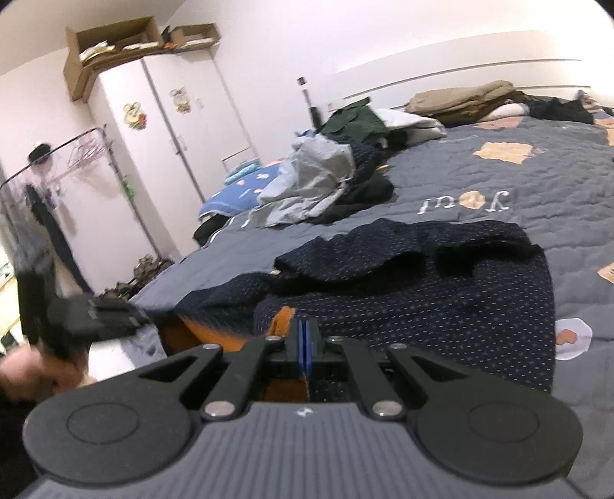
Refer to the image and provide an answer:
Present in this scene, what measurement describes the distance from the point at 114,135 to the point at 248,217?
174.1 centimetres

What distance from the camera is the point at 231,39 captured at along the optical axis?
193.3 centimetres

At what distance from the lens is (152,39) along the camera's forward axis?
64.78 inches

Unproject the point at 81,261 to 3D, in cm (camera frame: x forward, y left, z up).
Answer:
(176.5, 177.3, -2.6)

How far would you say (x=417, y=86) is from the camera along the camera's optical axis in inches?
55.87

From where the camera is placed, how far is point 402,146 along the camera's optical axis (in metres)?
1.11

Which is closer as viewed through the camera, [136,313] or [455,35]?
[136,313]

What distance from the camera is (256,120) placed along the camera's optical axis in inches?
93.28

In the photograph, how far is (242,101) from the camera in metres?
2.32

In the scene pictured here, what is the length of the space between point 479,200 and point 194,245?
2040 millimetres

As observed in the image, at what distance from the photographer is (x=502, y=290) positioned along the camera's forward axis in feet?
0.80

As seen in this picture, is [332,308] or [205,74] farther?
[205,74]

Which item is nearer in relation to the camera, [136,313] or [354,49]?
[136,313]

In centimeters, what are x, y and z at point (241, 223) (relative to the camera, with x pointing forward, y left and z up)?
(88.4, 19.8, 10.8)

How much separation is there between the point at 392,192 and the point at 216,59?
2.52 meters

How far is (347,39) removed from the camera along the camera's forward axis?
152.0 centimetres

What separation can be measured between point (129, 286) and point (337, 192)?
6.212ft

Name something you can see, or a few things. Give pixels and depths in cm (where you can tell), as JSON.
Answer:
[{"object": "clothes rack", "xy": [68, 142]}, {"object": "bed", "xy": [537, 184], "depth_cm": 42.9}, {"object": "blue patterned blanket", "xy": [237, 187], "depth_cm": 121.0}, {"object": "white wardrobe", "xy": [169, 126], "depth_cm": 189.0}]
